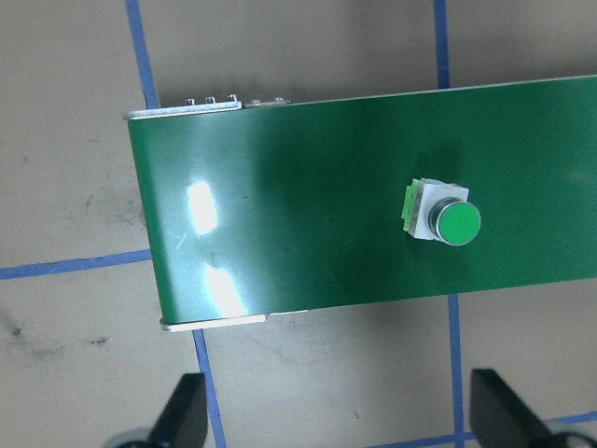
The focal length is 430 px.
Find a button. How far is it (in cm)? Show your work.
Pixel: (447, 219)
Edge pixels: (436, 223), (480, 223)
Size in pixels = 480 − 436 = 44 px
Real size ≈ 2.7 cm
Depth = focal length × real size / size in pixels = 430 × 2.7 / 44 = 26.4 cm
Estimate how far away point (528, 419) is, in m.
0.112
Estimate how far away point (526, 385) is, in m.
0.434
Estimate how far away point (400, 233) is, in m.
0.318
